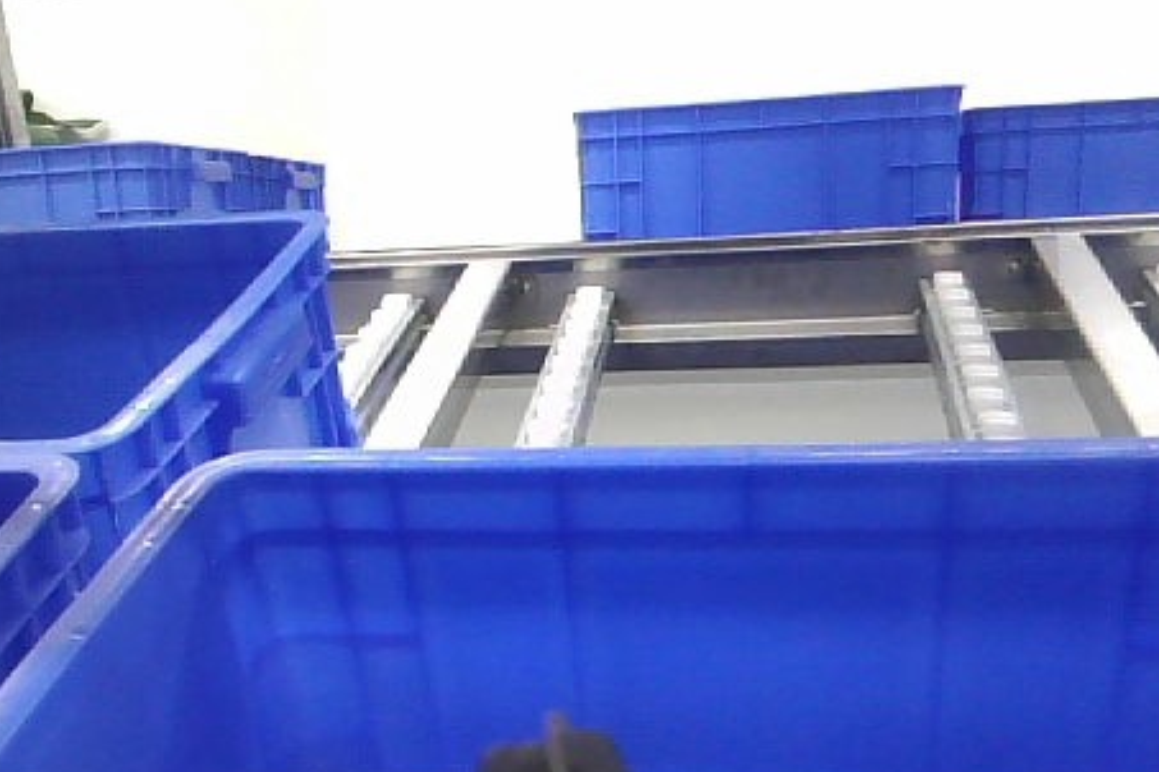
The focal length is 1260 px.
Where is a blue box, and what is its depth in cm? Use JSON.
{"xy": [848, 159], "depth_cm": 142.7}
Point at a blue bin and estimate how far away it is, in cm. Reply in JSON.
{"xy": [978, 717], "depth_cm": 49.0}
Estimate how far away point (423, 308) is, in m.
1.144
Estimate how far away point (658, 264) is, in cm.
112.1
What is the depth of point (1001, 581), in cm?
45.9
